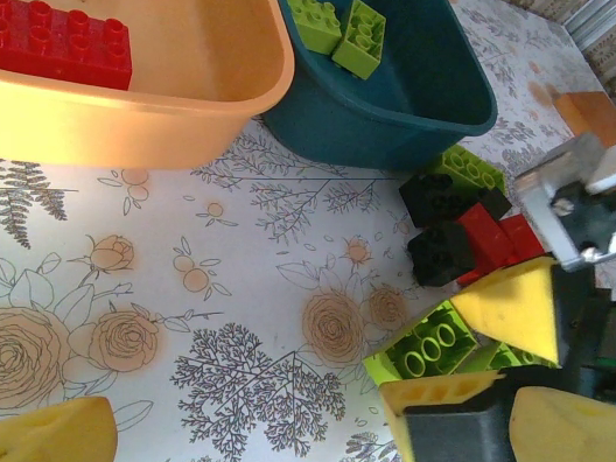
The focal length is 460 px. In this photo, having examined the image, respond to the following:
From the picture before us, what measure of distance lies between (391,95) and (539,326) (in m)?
0.214

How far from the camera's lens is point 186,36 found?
0.927ft

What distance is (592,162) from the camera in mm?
152

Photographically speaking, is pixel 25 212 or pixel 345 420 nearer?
pixel 25 212

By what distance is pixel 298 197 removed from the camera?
273 millimetres

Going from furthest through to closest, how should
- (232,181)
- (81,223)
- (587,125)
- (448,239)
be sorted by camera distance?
(587,125), (448,239), (232,181), (81,223)

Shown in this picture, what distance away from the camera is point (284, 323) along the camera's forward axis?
0.228m

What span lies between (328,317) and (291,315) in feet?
0.074

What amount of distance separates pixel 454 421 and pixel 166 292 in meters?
0.132

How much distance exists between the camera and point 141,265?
20.6cm

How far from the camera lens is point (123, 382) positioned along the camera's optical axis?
17.9 centimetres

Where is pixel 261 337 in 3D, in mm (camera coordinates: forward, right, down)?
(218, -22, 52)

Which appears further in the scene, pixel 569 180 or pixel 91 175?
pixel 91 175

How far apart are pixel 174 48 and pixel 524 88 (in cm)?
41.8

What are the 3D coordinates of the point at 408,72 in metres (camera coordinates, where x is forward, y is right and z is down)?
(0.372, 0.081, -0.127)

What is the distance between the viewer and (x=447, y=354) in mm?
243

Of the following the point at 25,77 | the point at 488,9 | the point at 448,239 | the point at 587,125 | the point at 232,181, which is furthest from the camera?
the point at 488,9

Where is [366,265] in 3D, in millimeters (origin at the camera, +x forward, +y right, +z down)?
(275, 36, 21)

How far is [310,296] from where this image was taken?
0.801 ft

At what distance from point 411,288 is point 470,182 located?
0.329ft

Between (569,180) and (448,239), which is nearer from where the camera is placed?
(569,180)

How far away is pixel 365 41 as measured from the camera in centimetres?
34.9

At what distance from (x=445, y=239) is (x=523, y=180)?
0.393 ft
